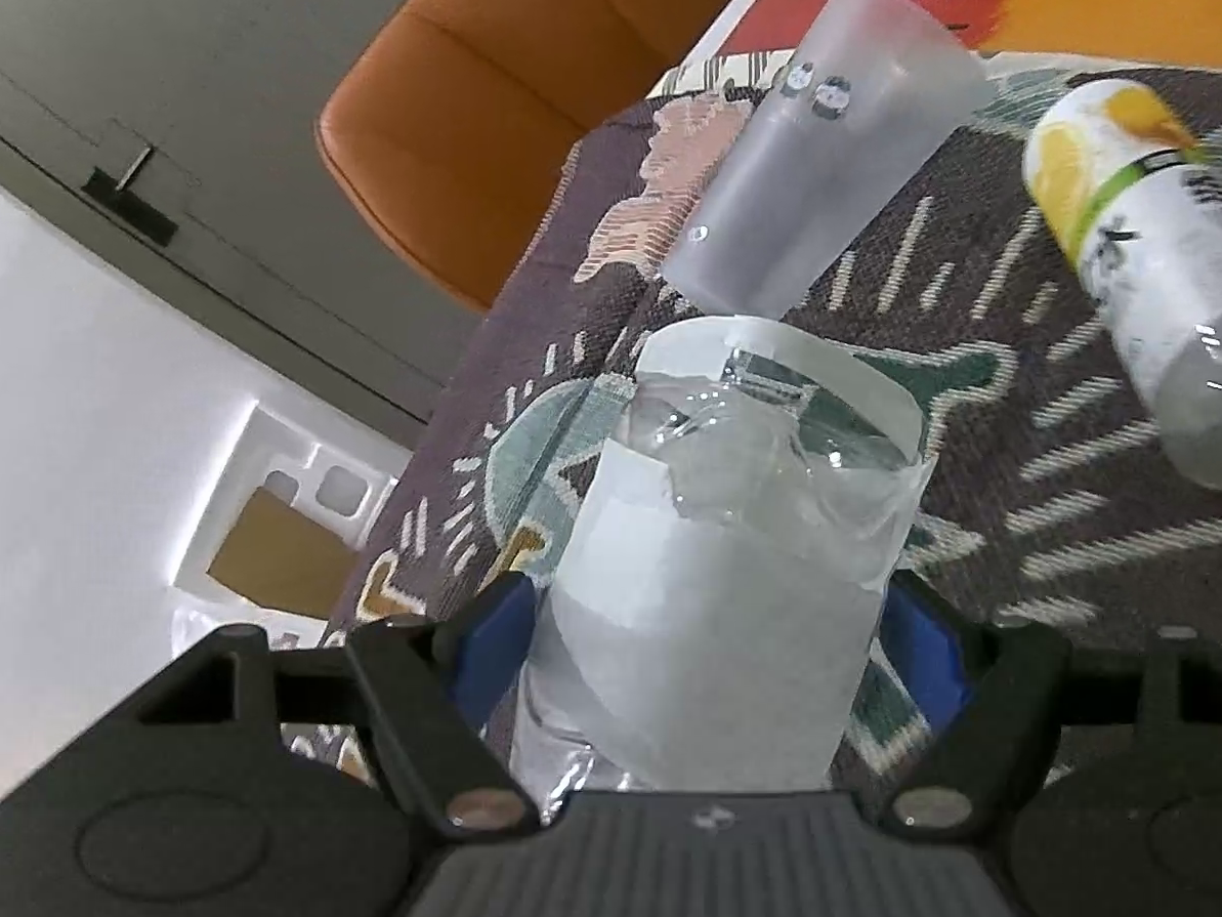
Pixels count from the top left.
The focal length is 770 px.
1. Which is further off, the woven mat at pixel <1078, 540> or the cup at pixel <822, 156>?
cup
2. is the cup at pixel <822, 156> over 1 inch wide
yes
3. What distance is the lemon bottle at pixel <1185, 289> from the camera at? (in inches)
6.6
